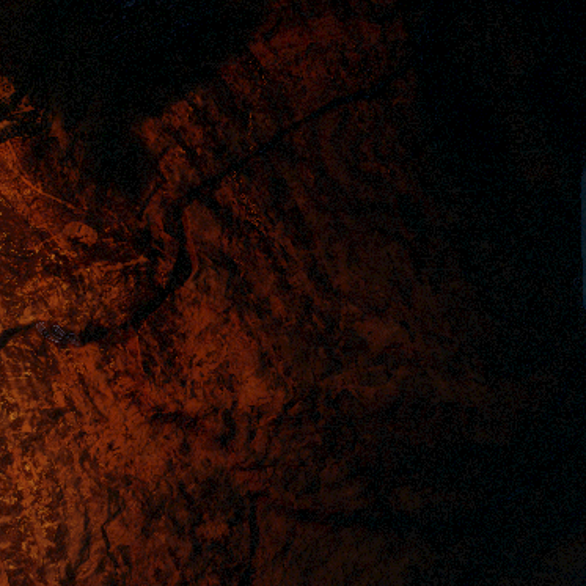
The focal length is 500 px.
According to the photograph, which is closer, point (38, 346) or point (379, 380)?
point (38, 346)

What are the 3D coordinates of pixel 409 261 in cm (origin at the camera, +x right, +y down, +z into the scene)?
(70, -21, 319)

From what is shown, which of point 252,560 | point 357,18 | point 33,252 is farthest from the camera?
point 252,560

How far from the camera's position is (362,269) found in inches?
126

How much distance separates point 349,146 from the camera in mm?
3117

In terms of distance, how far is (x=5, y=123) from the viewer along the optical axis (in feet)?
7.43

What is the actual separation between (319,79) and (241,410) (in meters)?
2.03

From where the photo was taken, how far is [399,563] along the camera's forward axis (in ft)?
11.3

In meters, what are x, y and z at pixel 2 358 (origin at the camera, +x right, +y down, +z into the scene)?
(-1.76, 0.40, 2.88)

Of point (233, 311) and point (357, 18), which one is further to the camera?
point (233, 311)

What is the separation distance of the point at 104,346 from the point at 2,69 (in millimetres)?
1595

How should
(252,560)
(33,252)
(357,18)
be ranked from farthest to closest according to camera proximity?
(252,560)
(33,252)
(357,18)

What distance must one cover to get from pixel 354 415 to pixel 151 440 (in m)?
1.26

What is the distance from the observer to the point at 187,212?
3.05 metres

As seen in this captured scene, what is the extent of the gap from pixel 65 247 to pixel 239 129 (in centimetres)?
128

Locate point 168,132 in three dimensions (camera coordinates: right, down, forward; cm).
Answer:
(-76, -98, 295)

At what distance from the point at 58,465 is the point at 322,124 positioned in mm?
2586

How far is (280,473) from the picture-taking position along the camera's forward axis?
10.6 feet

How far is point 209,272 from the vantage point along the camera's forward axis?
3.03 meters

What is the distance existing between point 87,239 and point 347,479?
2.20 metres

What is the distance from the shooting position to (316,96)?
2.96 m

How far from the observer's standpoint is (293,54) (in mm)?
2757

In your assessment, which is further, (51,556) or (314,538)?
(314,538)
